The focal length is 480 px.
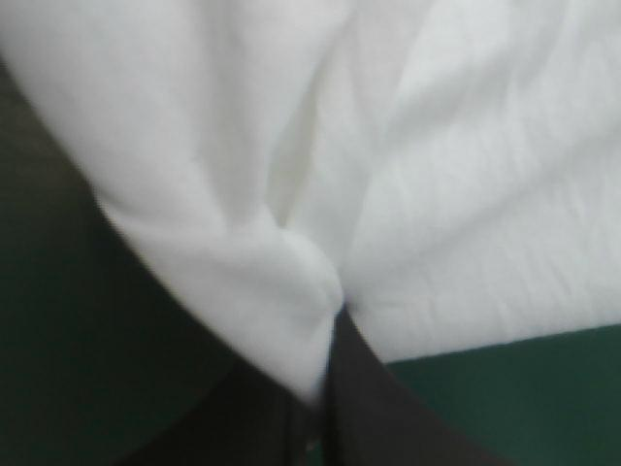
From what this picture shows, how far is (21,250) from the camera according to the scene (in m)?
0.106

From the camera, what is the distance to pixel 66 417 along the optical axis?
12.4 centimetres

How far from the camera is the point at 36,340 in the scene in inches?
4.52

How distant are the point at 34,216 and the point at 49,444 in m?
0.066

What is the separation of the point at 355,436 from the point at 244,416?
16mm

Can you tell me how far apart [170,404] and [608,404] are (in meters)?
0.114

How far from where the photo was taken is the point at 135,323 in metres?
0.113

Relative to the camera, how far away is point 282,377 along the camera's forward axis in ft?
0.271

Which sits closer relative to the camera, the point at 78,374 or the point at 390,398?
the point at 390,398

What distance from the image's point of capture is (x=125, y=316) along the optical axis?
0.369 feet

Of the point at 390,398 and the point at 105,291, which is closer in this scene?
the point at 390,398

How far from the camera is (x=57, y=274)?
10.8 cm

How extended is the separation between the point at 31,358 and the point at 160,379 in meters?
0.031

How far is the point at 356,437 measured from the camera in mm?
64

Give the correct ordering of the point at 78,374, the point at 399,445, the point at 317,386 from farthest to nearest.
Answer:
the point at 78,374 → the point at 317,386 → the point at 399,445

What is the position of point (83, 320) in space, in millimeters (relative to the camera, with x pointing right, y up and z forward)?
(-52, -26, 113)

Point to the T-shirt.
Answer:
[437, 175]

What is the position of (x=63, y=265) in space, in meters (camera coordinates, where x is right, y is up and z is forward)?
(-0.054, -0.013, 0.108)
